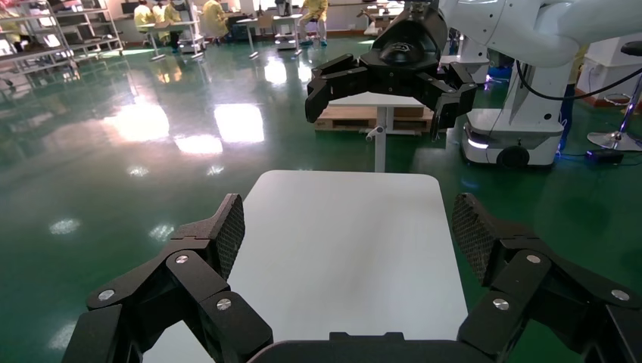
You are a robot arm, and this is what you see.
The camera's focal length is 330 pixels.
Question: In this picture, how far from the camera is the spot at (555, 126)? Reply in plain English.
Answer: Close to 2.64 m.

Question: distance camera the spot at (247, 291)
Reply in plain English.
Answer: Close to 0.72 m.

Question: Measure how far the spot at (247, 291) and the spot at (555, 126) are from each other. Reply in plain English.
Answer: approx 2.90 m

